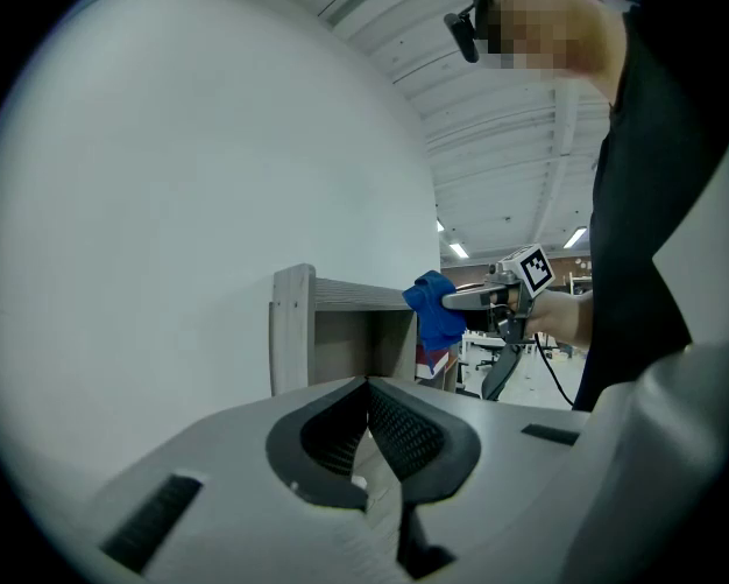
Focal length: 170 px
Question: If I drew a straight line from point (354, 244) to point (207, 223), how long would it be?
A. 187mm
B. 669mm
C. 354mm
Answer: C. 354mm

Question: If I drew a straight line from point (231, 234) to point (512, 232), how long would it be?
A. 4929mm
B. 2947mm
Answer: A. 4929mm

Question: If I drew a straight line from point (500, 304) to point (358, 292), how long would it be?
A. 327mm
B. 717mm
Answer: A. 327mm

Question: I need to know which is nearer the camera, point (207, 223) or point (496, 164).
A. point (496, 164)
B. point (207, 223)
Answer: B. point (207, 223)

